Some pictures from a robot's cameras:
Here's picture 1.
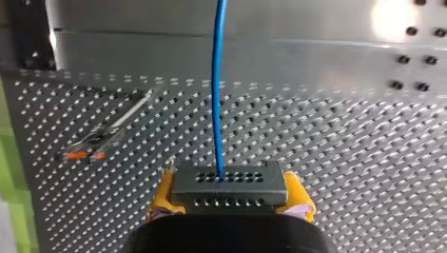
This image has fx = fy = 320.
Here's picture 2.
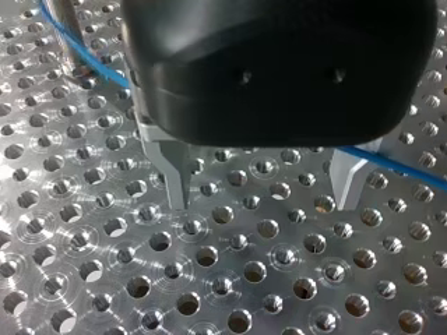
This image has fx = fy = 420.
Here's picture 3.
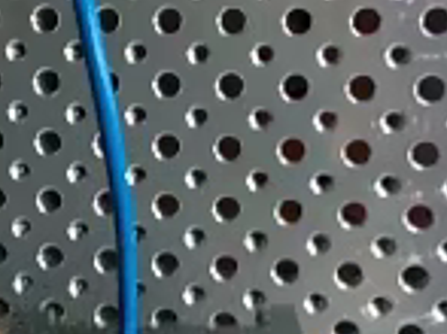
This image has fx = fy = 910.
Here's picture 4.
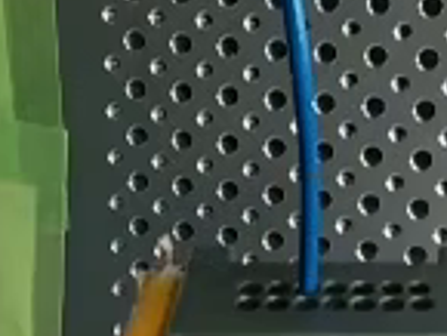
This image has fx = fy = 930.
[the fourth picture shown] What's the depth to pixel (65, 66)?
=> 39.7cm.
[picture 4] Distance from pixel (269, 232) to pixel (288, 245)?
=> 0.9cm.
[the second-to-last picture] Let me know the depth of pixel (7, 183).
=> 30.5cm.
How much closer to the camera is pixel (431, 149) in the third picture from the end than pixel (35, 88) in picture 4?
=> 20.1cm.
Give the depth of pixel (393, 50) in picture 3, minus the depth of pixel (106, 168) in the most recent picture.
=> -11.5cm.
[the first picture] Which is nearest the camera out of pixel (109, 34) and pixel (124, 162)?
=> Pixel (109, 34).
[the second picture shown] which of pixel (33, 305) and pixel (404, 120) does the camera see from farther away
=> Pixel (404, 120).
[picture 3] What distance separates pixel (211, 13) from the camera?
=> 28.9cm.
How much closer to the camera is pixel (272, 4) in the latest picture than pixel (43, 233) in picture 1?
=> 15.9cm.
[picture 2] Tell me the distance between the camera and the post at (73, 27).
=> 20.7cm.
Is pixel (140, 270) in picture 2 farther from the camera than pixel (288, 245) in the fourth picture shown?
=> Nope.
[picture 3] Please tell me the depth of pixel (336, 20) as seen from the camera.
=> 28.6cm.
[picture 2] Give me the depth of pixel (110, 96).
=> 22.0cm.
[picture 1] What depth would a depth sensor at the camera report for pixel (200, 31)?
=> 37.2cm.
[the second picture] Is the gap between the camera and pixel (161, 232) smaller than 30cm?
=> Yep.
